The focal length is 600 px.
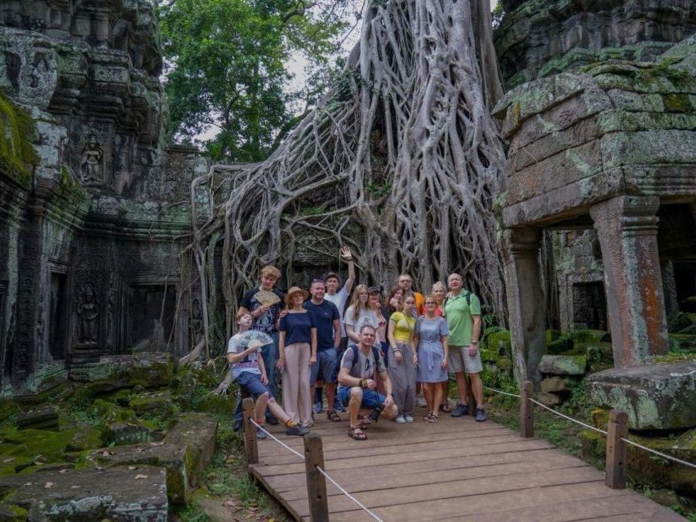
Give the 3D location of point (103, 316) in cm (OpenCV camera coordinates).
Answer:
(-297, 68, 734)

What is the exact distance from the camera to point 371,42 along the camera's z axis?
9.94 meters

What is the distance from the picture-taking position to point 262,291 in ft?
16.2

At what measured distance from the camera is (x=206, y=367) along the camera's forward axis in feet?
23.4

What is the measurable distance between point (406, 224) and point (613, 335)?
3.82 metres

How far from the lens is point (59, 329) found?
22.0 feet

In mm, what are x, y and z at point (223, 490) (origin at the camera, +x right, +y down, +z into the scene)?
(-777, 1430, 3756)

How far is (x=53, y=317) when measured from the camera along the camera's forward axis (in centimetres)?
667

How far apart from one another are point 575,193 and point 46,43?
233 inches

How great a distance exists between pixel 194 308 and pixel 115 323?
985 mm

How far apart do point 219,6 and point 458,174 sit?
764 centimetres

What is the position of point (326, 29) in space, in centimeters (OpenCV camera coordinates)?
(-58, -639, 1659)

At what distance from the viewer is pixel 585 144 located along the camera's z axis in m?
4.55

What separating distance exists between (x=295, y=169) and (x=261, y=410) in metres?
4.89

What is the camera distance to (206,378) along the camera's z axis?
667cm

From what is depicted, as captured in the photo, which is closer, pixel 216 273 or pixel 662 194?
pixel 662 194

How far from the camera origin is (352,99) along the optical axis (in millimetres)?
9509

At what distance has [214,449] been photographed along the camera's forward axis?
4.52 meters

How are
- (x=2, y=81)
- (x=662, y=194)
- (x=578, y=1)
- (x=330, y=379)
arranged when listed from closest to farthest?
(x=662, y=194)
(x=330, y=379)
(x=2, y=81)
(x=578, y=1)

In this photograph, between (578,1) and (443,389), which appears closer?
(443,389)

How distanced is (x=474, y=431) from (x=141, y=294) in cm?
501

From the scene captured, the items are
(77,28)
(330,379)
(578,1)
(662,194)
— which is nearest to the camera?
(662,194)

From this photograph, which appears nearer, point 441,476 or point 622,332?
point 441,476
